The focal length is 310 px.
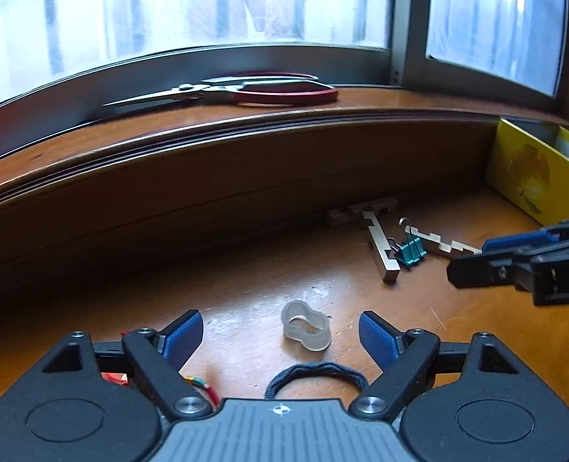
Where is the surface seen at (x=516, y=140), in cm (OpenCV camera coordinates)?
(28.3, -11.4, 28.7)

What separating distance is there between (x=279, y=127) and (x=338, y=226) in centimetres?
10.2

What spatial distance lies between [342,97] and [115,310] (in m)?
0.263

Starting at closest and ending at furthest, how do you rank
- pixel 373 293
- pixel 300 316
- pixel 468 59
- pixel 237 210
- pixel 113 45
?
1. pixel 300 316
2. pixel 373 293
3. pixel 237 210
4. pixel 113 45
5. pixel 468 59

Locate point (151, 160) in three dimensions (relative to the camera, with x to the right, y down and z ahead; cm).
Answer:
(-8.6, -4.6, 18.3)

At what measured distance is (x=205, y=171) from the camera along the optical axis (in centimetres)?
20.4

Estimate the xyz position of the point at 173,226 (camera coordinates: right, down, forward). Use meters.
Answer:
(-0.081, -0.004, 0.216)

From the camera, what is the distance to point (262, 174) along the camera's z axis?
0.225 m

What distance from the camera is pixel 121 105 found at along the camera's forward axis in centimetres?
23.0

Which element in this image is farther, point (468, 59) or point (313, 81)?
point (468, 59)

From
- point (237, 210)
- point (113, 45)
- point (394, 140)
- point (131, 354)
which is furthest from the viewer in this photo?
point (113, 45)

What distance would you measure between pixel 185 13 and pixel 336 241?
350mm

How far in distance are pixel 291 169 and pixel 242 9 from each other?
0.288m

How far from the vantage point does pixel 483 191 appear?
1.103 feet

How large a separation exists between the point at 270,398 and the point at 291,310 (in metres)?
0.053

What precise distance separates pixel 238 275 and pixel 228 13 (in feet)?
1.158

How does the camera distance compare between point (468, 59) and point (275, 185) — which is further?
point (468, 59)

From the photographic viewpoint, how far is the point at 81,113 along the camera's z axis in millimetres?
251

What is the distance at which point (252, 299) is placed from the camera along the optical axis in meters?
0.202

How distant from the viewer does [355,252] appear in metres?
0.241

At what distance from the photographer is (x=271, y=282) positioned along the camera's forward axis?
8.46 inches

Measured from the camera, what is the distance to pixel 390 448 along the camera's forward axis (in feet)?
0.143
